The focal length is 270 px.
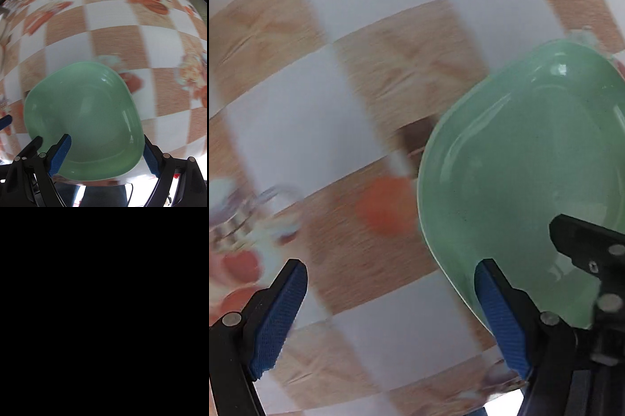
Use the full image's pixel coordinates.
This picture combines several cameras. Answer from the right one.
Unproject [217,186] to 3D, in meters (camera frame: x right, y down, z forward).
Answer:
(-0.120, -0.012, 0.134)

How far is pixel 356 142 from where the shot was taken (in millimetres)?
143

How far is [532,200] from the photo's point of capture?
6.27 inches

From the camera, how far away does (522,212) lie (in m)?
0.16

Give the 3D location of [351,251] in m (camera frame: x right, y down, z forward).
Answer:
(-0.038, 0.026, 0.155)

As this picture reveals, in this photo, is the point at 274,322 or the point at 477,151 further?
the point at 477,151

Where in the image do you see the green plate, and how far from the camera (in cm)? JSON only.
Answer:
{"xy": [544, 178], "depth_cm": 15.9}

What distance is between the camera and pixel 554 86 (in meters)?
0.15

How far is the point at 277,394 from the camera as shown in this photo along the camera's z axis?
0.547 feet

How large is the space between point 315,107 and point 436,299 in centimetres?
13.6

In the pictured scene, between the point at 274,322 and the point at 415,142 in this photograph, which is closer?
the point at 274,322

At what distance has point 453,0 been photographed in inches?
5.22

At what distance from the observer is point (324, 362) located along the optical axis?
0.17m

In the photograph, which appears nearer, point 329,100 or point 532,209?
point 329,100

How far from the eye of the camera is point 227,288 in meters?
0.15

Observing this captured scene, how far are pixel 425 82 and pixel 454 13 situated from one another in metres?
0.05

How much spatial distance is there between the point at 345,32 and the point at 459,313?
0.616 feet

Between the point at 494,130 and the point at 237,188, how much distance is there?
15.5 centimetres
